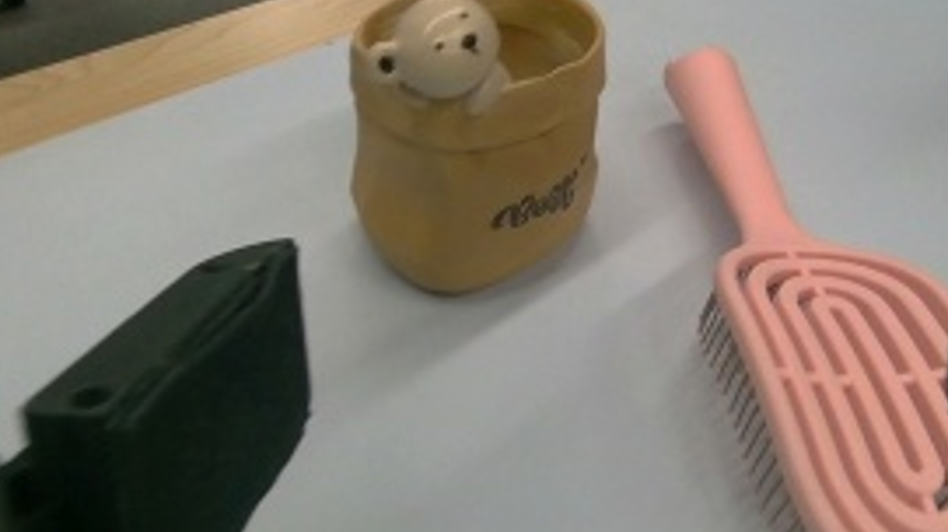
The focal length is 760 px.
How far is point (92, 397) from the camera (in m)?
0.062
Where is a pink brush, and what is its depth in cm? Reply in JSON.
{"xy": [858, 407], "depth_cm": 19.2}
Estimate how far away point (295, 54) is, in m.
0.358
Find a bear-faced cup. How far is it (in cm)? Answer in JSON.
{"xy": [477, 131], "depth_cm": 21.1}
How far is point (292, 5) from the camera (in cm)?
43.6
